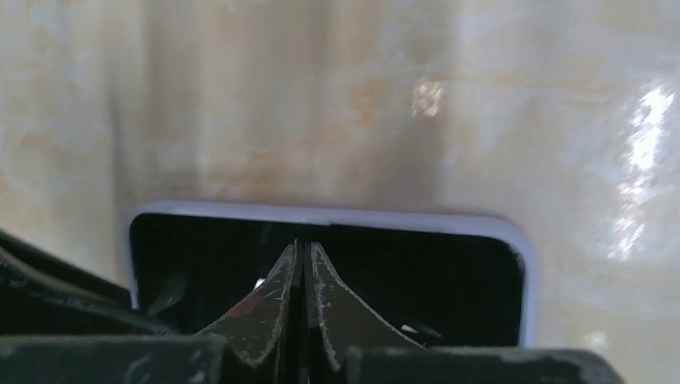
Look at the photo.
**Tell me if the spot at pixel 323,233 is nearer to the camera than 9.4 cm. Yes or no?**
no

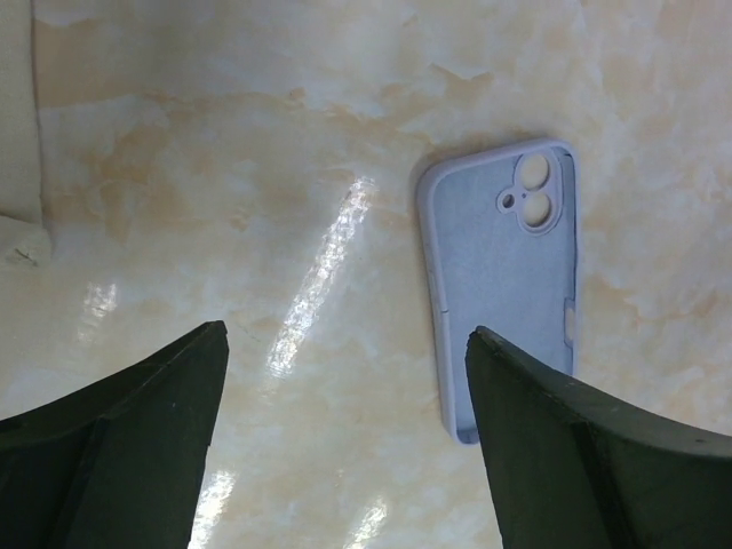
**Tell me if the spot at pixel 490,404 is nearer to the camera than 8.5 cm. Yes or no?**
no

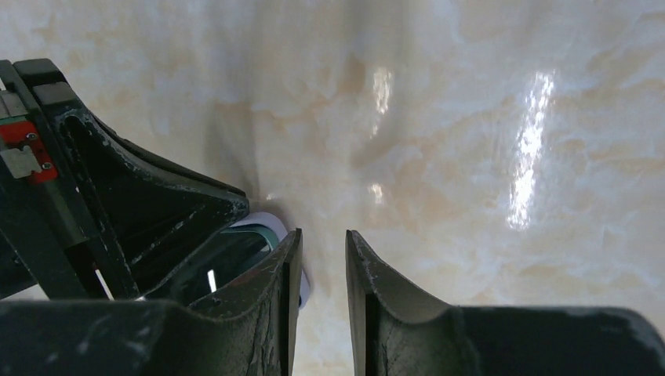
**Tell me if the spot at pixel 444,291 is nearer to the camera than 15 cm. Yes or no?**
no

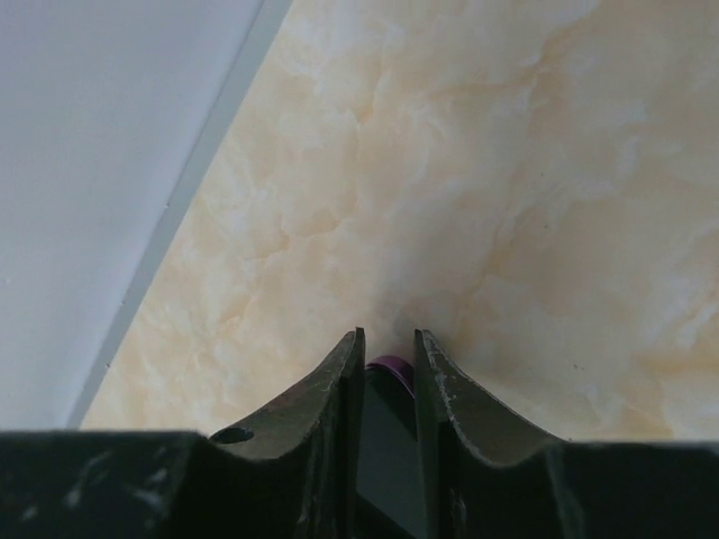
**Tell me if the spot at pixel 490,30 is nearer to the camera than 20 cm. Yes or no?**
yes

